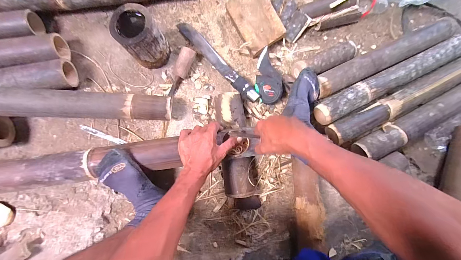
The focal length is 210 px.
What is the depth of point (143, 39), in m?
0.485
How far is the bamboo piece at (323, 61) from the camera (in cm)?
61.4
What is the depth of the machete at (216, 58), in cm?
59.6
